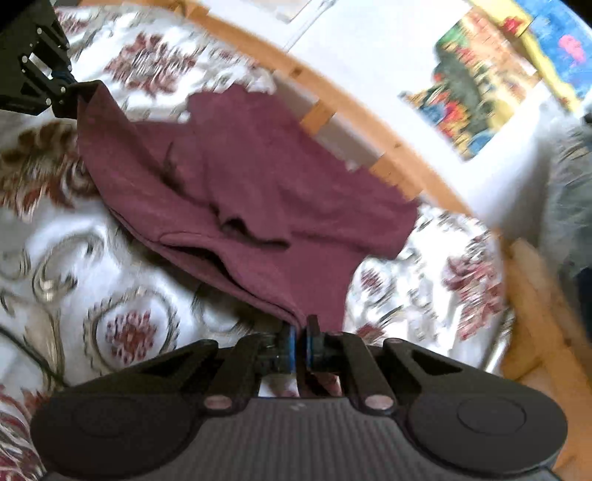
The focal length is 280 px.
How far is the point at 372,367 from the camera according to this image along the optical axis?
0.07 meters

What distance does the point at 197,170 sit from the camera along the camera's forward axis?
0.29 m

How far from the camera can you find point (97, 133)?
16.4cm

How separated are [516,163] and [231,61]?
73.3 cm

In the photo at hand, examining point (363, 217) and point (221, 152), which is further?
point (363, 217)

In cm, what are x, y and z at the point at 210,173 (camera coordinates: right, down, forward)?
(-10.4, -9.9, 29.9)

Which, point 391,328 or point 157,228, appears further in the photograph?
point 391,328

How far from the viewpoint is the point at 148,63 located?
1.116 ft

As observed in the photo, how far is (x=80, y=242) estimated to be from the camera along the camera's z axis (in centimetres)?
16.0

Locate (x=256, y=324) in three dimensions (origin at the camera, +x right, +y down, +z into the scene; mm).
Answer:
(-36, 56, 223)

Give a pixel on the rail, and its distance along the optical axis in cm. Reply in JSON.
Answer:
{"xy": [370, 118], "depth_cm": 53.0}

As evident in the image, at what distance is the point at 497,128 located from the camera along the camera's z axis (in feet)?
1.63

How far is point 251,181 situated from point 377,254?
0.644 feet

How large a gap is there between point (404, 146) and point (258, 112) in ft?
1.04

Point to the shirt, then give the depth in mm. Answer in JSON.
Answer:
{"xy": [266, 185], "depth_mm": 335}

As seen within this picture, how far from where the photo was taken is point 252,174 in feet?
1.09

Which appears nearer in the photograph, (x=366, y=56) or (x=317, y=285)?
(x=317, y=285)

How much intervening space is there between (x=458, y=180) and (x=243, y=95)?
0.54m

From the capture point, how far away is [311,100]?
1.849 ft
